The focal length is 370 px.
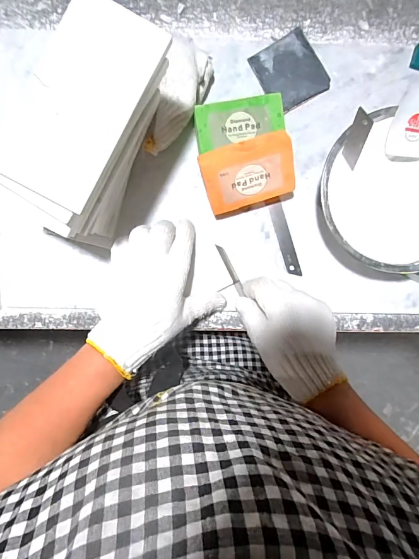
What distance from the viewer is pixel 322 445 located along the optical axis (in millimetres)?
218

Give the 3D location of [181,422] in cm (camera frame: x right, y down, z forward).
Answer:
(-1.6, 8.3, 21.3)

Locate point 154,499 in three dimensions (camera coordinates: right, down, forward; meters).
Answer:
(-0.025, 0.100, 0.166)

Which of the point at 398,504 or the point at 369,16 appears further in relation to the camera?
the point at 369,16

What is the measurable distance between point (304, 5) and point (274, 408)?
0.445m

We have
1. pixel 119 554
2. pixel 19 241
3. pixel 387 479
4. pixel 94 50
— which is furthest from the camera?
pixel 19 241

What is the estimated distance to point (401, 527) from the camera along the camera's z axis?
0.183m

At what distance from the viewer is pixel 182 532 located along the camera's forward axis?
15.0 centimetres

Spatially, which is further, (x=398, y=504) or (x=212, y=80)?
(x=212, y=80)

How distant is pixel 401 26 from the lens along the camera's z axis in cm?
42.9

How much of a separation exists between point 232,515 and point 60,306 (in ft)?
1.089

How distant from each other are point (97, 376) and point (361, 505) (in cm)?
23.3

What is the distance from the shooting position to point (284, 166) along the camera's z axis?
14.58 inches

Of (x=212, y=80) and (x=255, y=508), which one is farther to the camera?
(x=212, y=80)

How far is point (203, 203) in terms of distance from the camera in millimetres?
420

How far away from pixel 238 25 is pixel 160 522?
0.479 meters

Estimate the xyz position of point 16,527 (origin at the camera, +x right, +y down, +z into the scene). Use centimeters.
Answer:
(-9.1, 11.7, 17.2)

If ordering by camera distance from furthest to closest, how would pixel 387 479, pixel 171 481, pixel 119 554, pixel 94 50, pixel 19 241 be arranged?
pixel 19 241 > pixel 94 50 > pixel 387 479 > pixel 171 481 > pixel 119 554

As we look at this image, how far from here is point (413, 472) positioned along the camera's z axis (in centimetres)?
24.1

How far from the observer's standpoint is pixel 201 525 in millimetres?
150

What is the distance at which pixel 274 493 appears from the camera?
0.539 feet

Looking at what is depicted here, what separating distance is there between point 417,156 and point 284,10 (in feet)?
0.751

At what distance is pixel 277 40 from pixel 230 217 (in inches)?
8.07
